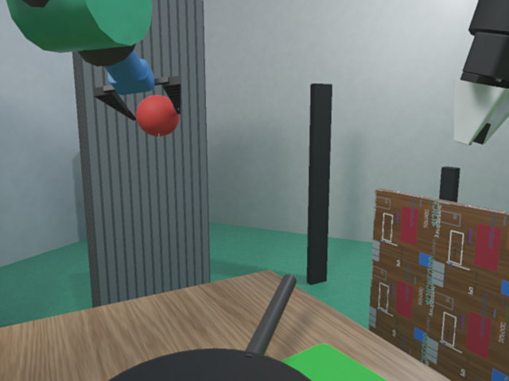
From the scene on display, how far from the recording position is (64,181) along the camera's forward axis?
10.028 feet

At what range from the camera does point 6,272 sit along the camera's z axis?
2556mm

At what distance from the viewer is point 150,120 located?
71.1cm

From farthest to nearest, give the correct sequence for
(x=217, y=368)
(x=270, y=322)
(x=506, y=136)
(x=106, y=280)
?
(x=506, y=136) → (x=106, y=280) → (x=270, y=322) → (x=217, y=368)

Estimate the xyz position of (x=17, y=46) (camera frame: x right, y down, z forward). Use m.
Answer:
(-1.572, -0.956, 2.650)

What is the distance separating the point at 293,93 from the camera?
3.246 m

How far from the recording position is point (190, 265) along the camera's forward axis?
1.712 m

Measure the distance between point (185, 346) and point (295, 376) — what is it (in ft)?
0.619

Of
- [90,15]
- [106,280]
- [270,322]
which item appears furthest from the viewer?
[106,280]

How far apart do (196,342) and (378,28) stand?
288.8 centimetres

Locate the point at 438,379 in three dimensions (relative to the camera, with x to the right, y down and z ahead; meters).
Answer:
(0.217, 0.223, 0.471)

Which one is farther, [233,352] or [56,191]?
[56,191]

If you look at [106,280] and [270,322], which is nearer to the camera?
[270,322]

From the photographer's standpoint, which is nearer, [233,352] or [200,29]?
[233,352]

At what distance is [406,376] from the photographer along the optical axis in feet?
1.567

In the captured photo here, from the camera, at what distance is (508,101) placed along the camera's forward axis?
33.1 centimetres

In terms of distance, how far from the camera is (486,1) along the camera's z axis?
0.301m

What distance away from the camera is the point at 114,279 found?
1562mm

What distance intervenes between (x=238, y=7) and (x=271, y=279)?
308.2 centimetres

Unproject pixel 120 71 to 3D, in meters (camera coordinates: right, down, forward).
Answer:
(-0.187, -0.167, 0.559)

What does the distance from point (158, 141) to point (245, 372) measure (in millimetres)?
1245

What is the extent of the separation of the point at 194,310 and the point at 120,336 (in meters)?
0.121

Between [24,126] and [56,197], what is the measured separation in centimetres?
56.1
